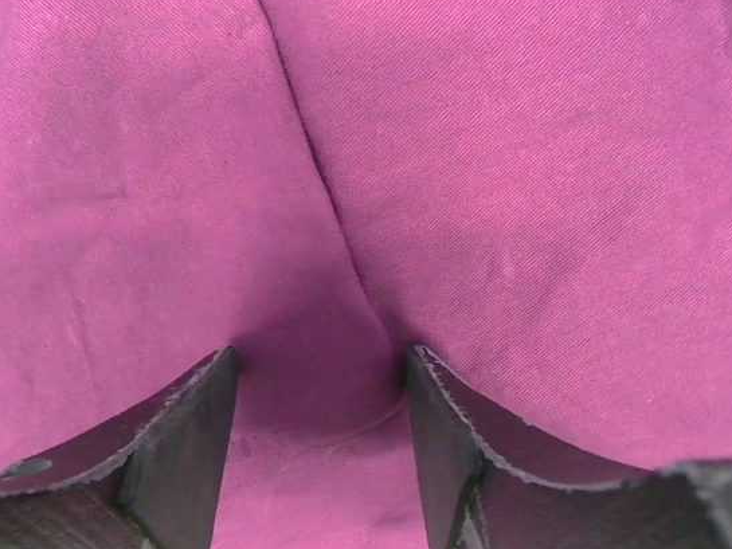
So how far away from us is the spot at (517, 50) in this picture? Close to 12.6 cm.
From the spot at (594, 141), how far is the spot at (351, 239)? It comes to 6.6 cm.
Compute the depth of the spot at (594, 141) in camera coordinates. The depth is 13.2 cm.
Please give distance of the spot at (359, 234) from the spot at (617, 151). Somewhere around 6.8 cm.
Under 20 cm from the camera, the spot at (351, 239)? Yes
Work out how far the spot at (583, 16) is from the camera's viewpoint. 12.4 cm or so.
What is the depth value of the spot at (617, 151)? That's 13.2 cm.
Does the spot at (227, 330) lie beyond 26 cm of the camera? No
